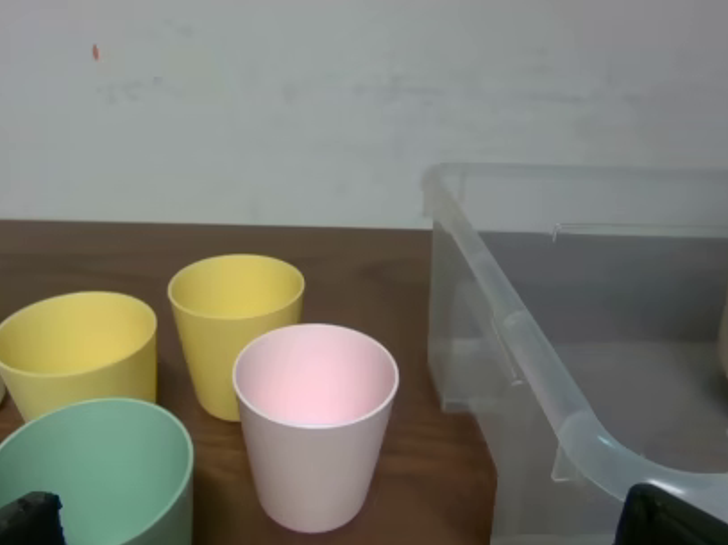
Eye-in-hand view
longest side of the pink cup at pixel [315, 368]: 4 in.
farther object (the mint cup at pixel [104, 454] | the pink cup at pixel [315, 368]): The pink cup.
